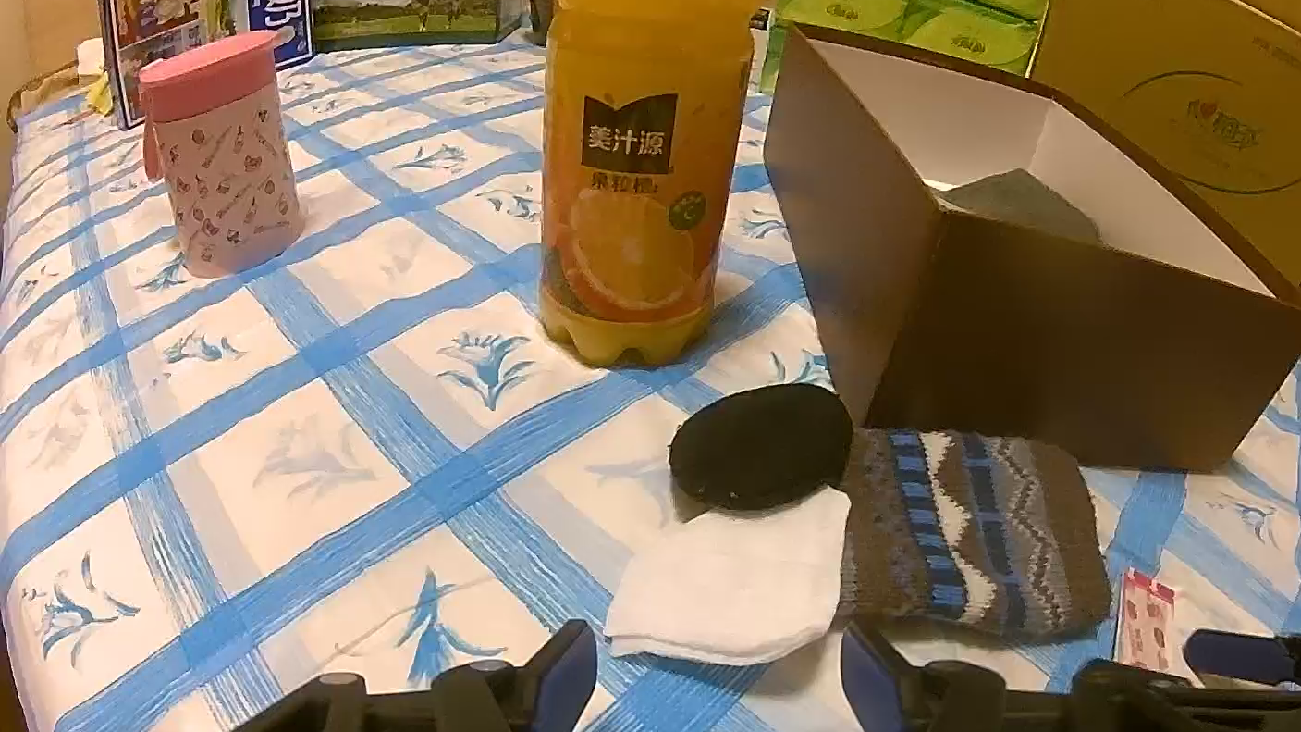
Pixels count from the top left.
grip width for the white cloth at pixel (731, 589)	8 cm
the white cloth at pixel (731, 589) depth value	21 cm
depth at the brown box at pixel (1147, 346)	26 cm
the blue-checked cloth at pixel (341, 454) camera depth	25 cm
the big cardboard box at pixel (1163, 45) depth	44 cm
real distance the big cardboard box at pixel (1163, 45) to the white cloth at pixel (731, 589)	61 cm
